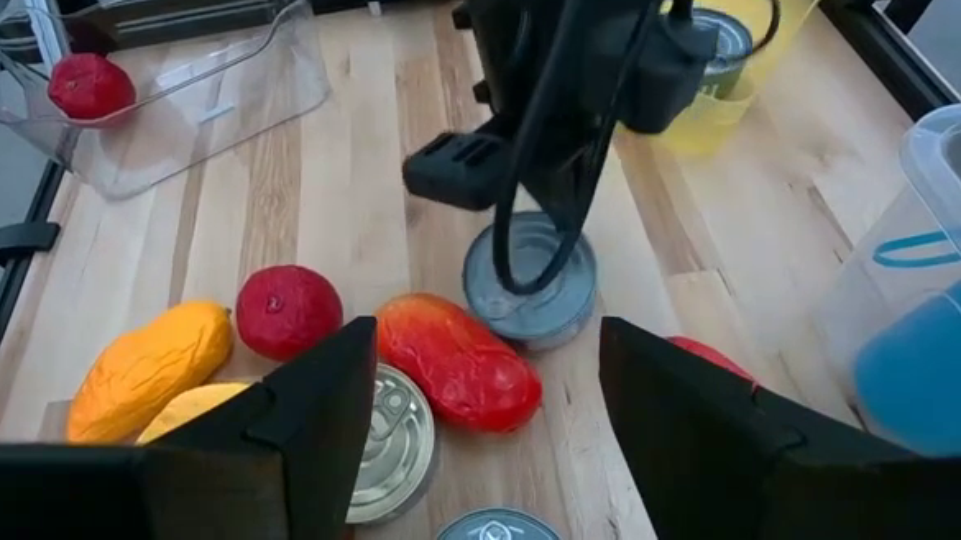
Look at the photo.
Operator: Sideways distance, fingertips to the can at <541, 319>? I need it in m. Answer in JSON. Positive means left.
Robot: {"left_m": -0.052}
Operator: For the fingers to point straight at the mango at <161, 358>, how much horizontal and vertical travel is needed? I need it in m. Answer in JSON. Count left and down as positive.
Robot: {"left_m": 0.184, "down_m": 0.125}
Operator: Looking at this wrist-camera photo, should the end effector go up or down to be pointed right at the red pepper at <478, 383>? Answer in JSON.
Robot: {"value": "down"}
